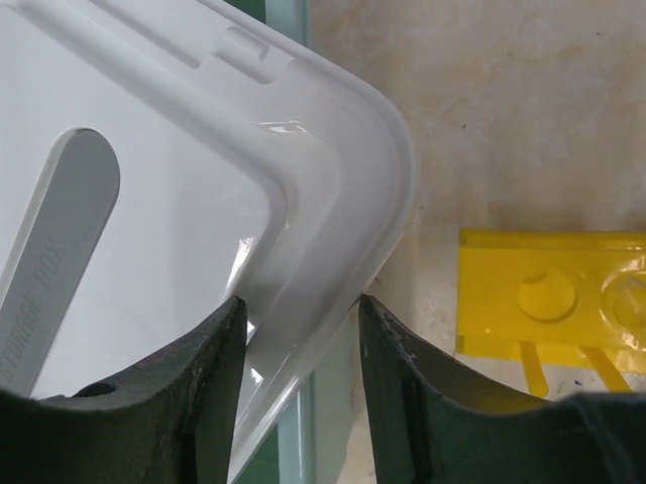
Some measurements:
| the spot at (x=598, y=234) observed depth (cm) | 24.2 |
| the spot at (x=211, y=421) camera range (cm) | 9.0 |
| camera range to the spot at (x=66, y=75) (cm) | 15.7 |
